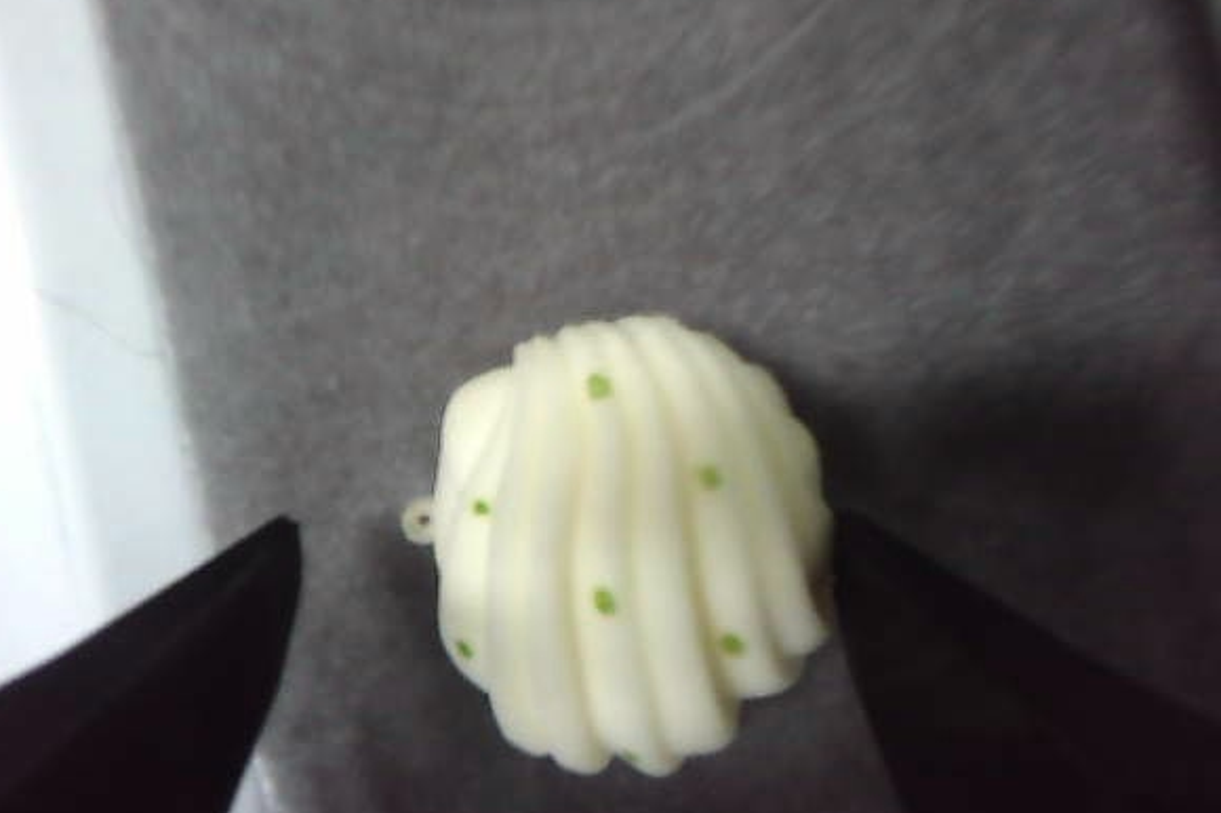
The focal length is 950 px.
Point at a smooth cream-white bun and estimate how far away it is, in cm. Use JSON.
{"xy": [624, 521], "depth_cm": 11.2}
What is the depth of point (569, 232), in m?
0.142
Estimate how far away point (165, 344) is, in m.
0.143
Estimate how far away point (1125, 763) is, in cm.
7.0
